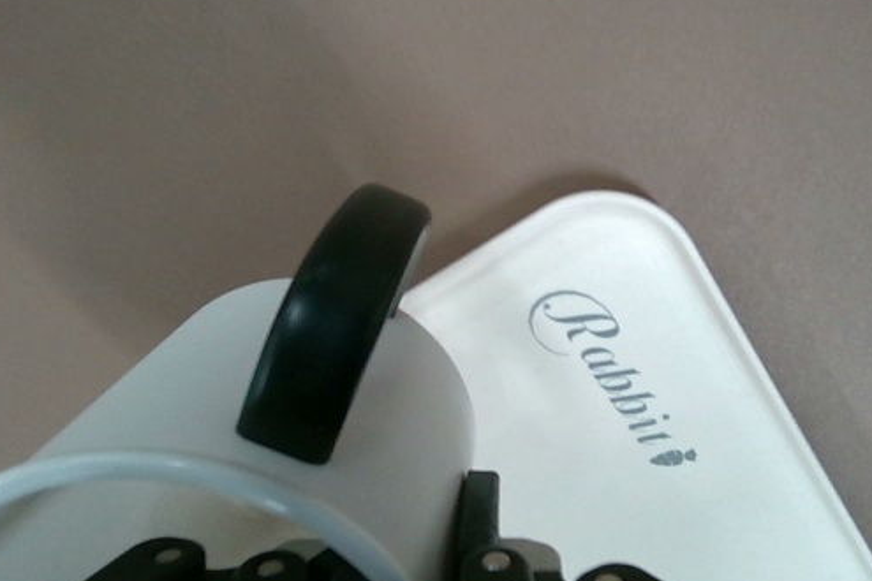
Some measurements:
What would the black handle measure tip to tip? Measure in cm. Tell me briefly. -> That's around 4.8 cm.
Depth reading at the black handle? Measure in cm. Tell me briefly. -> About 10.8 cm from the camera.
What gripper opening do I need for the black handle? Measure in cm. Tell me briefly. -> Probably around 1.5 cm.
